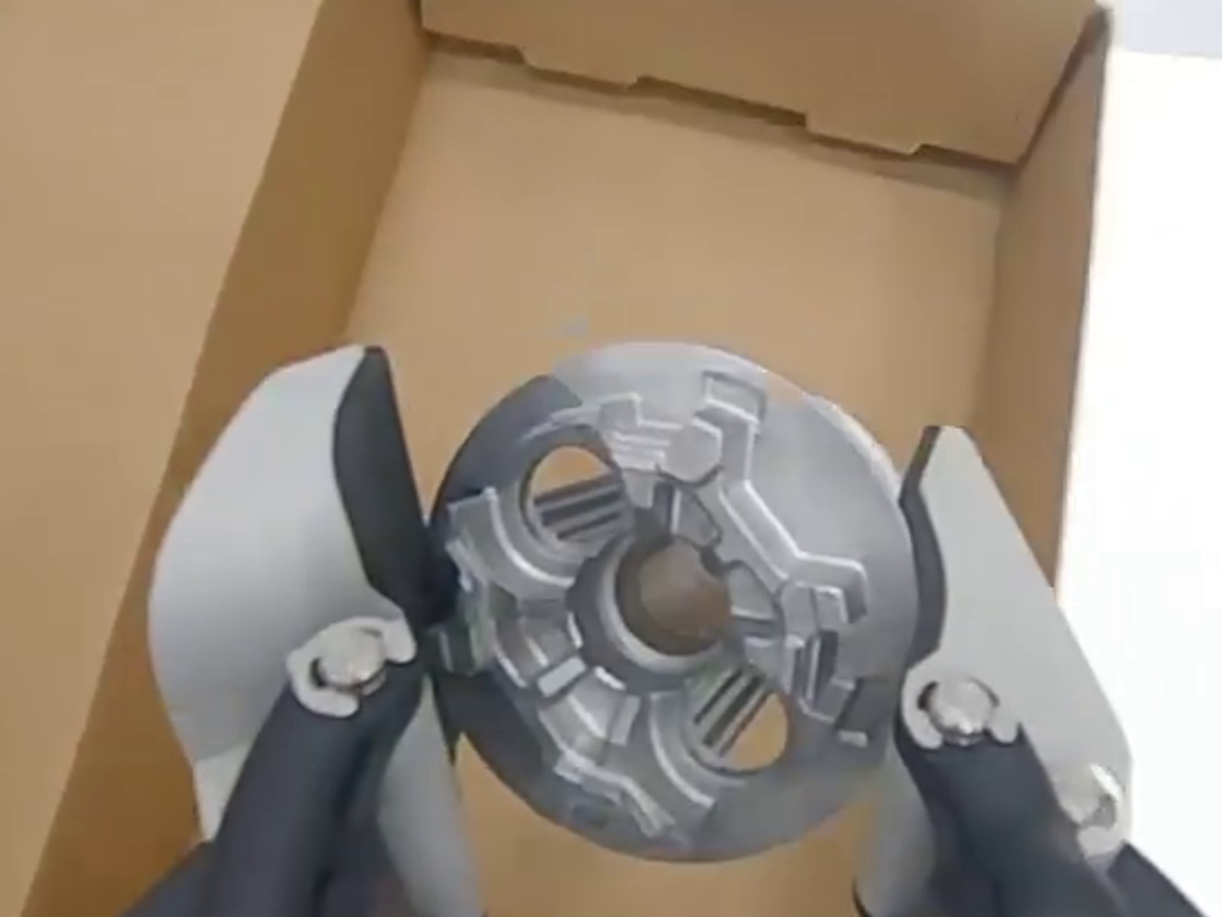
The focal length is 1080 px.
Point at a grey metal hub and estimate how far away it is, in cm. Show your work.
Position in the image: (678, 644)
Edges: (677, 346), (677, 857)
Apparent span = 857 - 346 = 511 px
True span ≈ 5.5 cm
Depth = focal length × true span / apparent span = 1080 × 5.5 / 511 = 11.6 cm
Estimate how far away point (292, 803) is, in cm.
8.5
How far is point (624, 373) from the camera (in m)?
0.115
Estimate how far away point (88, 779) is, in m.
0.255
